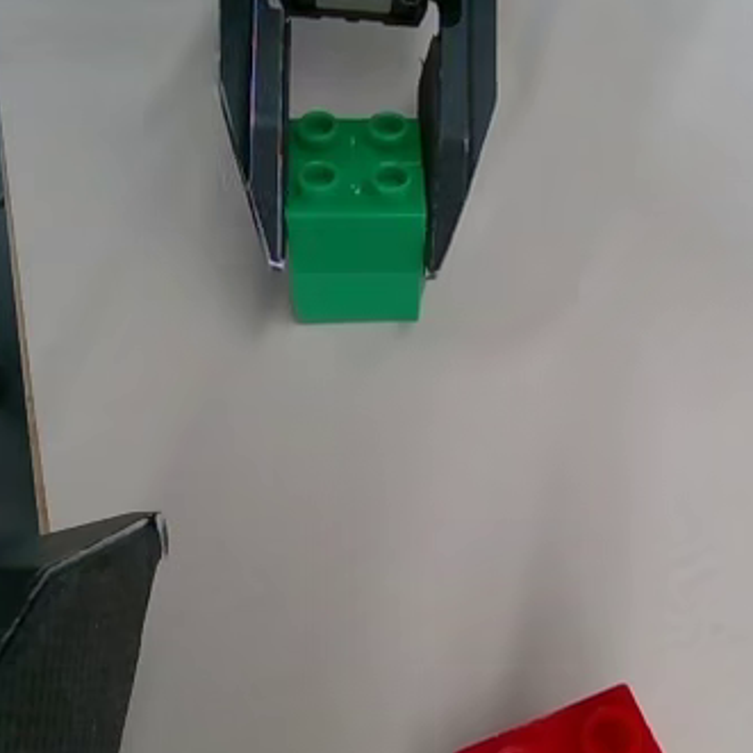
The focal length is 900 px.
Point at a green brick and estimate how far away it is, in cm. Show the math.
Position in the image: (356, 174)
Opposite edges: (354, 119), (354, 319)
Size in the image = 319 − 119 = 200 px
True size ≈ 4.4 cm
Distance from the camera = focal length × true size ÷ size in the image = 900 × 4.4 ÷ 200 = 19.8 cm
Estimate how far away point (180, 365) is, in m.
0.213
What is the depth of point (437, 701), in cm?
17.2
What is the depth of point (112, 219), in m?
0.237
